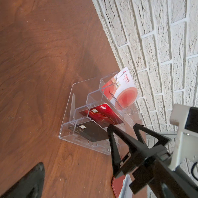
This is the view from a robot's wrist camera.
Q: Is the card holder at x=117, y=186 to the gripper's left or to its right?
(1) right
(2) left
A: (1) right
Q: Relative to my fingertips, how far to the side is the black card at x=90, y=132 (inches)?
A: left: 0.7 inches
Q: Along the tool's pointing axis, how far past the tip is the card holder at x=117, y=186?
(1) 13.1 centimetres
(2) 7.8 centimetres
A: (1) 13.1 centimetres
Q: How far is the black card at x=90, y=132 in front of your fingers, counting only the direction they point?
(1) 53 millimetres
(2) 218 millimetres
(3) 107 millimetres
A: (3) 107 millimetres
